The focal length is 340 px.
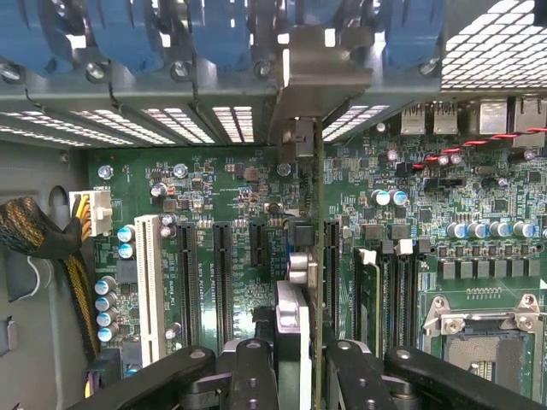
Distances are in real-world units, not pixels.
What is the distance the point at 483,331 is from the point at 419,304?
0.043 meters

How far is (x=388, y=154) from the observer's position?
0.626ft

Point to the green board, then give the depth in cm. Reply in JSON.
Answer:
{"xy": [232, 184], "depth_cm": 19.3}

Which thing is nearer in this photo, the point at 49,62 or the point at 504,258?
the point at 49,62

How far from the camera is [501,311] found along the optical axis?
0.204 m

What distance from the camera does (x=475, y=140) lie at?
0.591ft

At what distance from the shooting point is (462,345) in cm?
20.2

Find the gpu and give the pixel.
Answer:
[316,255]

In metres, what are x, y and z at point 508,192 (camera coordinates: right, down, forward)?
(0.141, -0.010, 0.200)

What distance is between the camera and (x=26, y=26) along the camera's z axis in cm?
6.7

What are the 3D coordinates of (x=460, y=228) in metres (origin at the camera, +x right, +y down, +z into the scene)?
(0.109, 0.011, 0.194)

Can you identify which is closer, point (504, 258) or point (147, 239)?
point (147, 239)

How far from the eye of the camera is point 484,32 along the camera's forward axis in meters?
0.098

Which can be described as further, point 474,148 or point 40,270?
point 474,148

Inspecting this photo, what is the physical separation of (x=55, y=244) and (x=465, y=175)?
213 mm

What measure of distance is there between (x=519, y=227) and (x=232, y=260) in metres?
0.170

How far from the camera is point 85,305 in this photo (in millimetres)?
184

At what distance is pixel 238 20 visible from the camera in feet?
0.229
